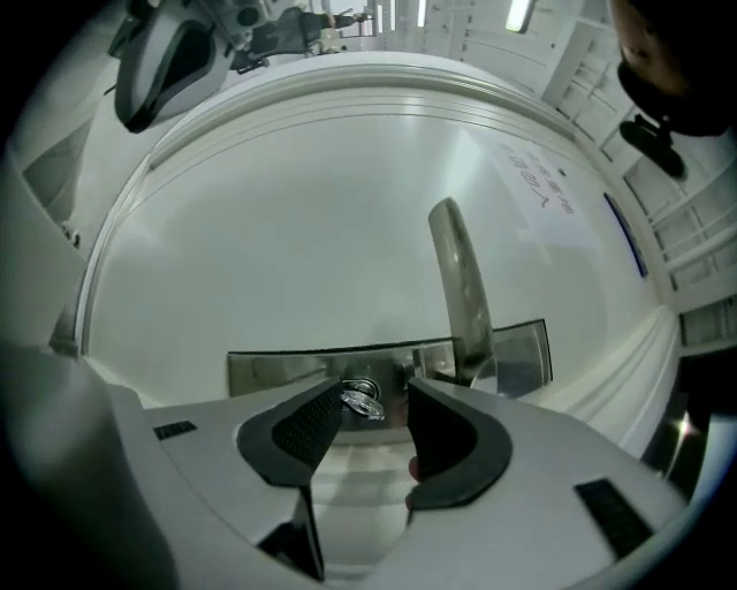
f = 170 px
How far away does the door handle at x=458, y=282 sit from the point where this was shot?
9.4 centimeters.
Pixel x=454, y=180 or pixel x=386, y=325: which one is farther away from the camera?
Pixel x=454, y=180.
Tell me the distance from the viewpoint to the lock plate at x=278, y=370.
13.8 centimeters.
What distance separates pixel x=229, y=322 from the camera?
15.9 centimeters.
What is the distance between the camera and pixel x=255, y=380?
13.5 centimeters.
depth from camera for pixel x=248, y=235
18.7 centimeters.
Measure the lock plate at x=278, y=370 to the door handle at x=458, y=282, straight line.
16.0 centimeters.
